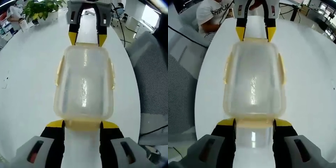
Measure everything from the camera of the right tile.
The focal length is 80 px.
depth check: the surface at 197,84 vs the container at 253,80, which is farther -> Looks like the surface at 197,84.
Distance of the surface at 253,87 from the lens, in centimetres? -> The depth is 18.0 centimetres.
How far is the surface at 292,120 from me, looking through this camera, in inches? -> 7.0 inches.
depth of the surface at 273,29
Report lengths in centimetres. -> 14.0 centimetres.
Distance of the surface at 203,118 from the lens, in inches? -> Approximately 7.3 inches.
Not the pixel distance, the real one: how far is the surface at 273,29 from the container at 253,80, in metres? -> My estimate is 0.139 metres.
